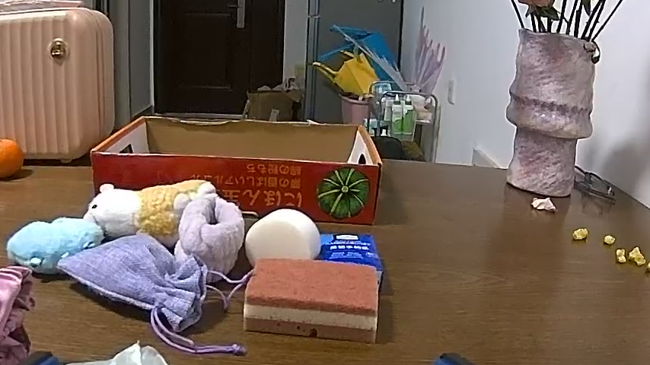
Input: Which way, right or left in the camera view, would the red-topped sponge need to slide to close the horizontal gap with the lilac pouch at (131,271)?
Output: Left.
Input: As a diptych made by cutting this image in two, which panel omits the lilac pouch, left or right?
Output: Right.
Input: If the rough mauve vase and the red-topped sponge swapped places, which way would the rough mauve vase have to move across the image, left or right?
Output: Left.
